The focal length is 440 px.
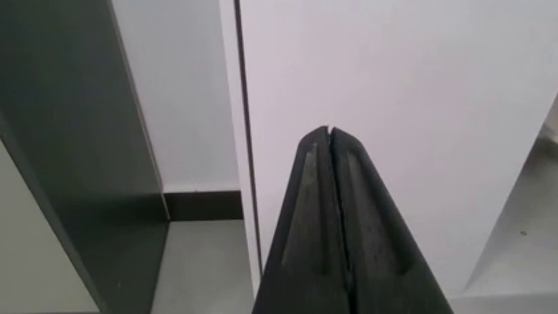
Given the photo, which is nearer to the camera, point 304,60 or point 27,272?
point 304,60

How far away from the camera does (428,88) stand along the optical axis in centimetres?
33.6

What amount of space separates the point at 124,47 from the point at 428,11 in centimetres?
45.3

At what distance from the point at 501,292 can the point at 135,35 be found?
23.37 inches

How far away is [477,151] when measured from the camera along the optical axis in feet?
1.248

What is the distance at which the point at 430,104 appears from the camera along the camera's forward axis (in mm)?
346

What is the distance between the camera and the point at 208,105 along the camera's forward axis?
0.676 m

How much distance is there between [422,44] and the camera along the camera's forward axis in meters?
0.311

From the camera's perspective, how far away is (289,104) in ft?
1.122

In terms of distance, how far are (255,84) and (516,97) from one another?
0.686 feet

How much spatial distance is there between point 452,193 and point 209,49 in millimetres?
380

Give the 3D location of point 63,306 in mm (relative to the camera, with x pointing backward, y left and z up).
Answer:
(-529, 259, -180)

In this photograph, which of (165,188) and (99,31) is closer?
(99,31)

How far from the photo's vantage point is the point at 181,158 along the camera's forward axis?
0.745m

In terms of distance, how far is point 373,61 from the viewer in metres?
0.320

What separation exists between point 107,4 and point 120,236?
30.1 cm

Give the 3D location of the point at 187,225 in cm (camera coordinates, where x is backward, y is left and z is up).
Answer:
(-83.1, 17.4, -13.0)

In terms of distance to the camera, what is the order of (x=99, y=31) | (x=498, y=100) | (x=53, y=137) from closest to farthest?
(x=498, y=100)
(x=53, y=137)
(x=99, y=31)

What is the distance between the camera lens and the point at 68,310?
1.759 feet

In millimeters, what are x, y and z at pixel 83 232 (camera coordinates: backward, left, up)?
(-478, 212, -82)

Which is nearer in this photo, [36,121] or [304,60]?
[304,60]

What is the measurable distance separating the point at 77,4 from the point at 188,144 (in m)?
0.291

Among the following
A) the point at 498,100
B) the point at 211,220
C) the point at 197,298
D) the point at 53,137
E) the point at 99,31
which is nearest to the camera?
the point at 498,100
